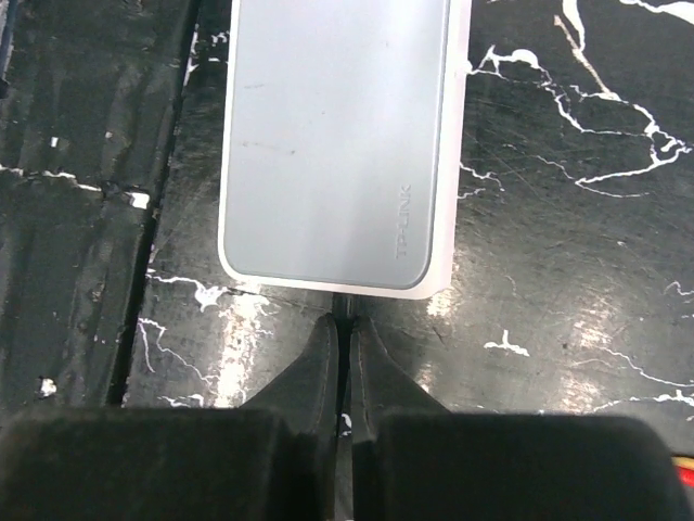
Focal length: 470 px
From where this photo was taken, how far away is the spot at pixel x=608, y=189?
6.5 in

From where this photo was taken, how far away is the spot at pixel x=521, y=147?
6.5 in

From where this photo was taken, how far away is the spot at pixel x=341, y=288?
5.3 in

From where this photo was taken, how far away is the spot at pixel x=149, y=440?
1.3 in

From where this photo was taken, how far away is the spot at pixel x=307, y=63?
5.2 in

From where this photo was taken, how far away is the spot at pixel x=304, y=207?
5.3 in

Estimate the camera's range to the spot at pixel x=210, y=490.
1.2 in

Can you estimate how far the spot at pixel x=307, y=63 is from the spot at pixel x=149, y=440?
4.8 in

